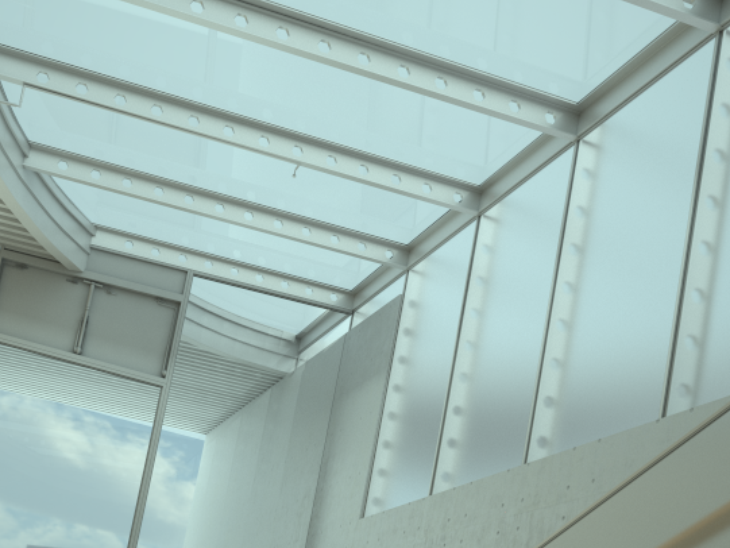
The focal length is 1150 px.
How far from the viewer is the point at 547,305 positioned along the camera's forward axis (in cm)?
880

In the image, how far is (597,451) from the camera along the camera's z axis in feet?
23.9

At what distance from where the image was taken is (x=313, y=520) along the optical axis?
12.8 m

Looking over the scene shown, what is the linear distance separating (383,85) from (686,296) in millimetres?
3312

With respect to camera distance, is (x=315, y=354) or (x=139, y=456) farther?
(x=315, y=354)

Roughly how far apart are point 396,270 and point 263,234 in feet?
4.73

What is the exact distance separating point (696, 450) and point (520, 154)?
21.9 ft

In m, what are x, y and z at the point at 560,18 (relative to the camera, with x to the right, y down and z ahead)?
(1.29, -1.61, 8.25)

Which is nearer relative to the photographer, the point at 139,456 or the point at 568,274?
the point at 568,274

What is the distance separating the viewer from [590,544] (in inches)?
156

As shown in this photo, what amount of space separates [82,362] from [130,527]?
1.83 metres

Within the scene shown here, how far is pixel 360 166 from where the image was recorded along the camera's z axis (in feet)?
35.2

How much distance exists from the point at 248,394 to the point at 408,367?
2.48 metres

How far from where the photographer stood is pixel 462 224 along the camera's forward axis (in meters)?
11.1

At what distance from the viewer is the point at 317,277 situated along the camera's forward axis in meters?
13.6

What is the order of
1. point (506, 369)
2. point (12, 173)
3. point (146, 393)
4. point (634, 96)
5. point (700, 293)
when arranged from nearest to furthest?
1. point (700, 293)
2. point (634, 96)
3. point (506, 369)
4. point (12, 173)
5. point (146, 393)

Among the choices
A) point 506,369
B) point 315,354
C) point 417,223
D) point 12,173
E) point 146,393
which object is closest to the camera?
point 506,369

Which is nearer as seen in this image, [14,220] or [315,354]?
[14,220]

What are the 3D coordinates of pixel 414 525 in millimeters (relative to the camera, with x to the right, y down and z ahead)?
(437, 2140, 9807)

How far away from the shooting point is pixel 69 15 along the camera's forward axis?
357 inches

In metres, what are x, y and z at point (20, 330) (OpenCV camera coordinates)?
(-3.66, 0.59, 12.47)

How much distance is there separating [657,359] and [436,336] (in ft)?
13.1

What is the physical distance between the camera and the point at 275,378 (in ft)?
43.5
